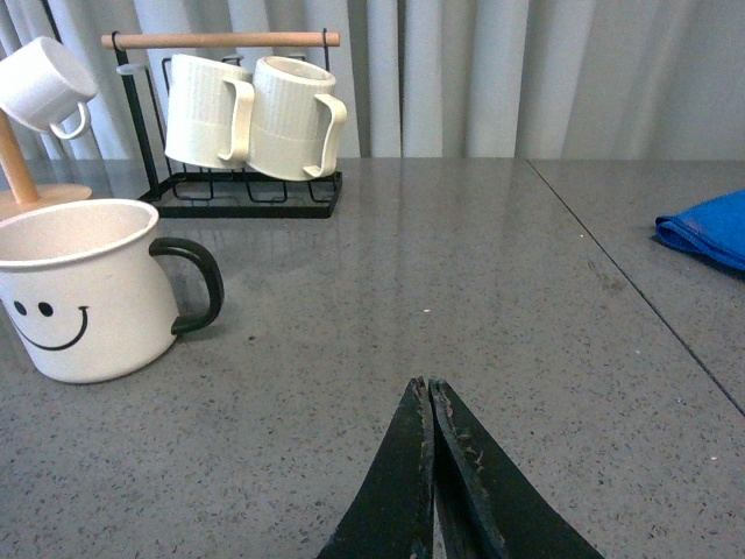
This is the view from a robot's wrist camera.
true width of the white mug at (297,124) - 9 cm
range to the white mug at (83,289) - 24 cm
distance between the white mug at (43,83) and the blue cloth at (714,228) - 65 cm
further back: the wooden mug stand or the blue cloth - The wooden mug stand
